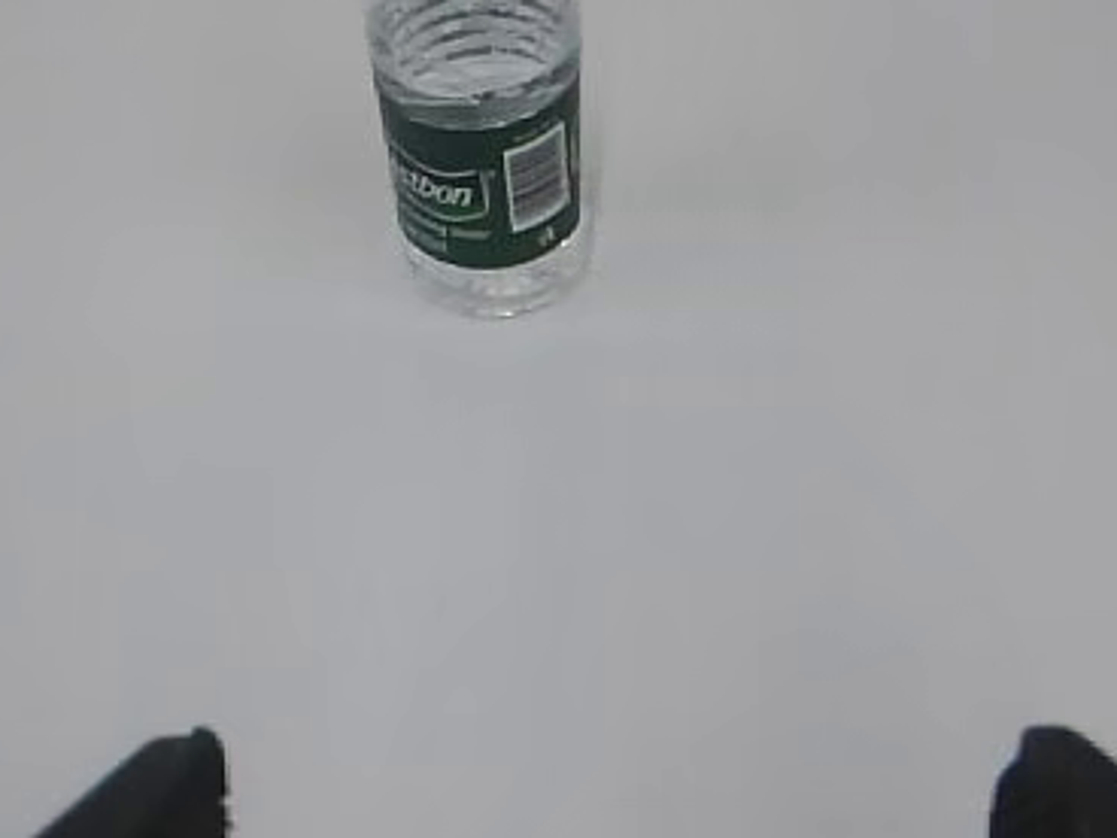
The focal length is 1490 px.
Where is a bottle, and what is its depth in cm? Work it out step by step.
Pixel: (475, 71)
Endpoints: (367, 57), (580, 49)
Size in pixels = √((580 − 367)² + (57 − 49)²) = 213 px
True size ≈ 5.7 cm
Distance = focal length × true size / size in pixels = 1490 × 5.7 / 213 = 39.9 cm
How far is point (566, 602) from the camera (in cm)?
39.9
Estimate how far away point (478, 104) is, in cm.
39.6
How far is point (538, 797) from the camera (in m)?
0.365
